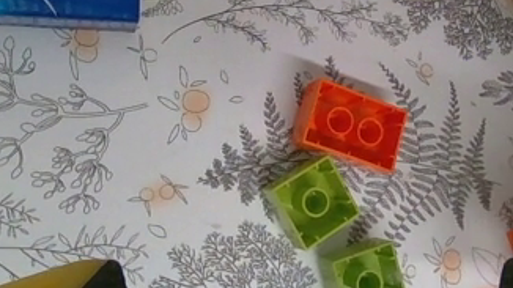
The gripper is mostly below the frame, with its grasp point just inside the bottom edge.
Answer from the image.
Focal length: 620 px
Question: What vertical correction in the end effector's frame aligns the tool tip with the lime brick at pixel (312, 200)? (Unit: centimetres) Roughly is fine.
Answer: 11 down

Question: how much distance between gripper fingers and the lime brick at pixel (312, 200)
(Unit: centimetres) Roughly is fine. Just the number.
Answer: 19

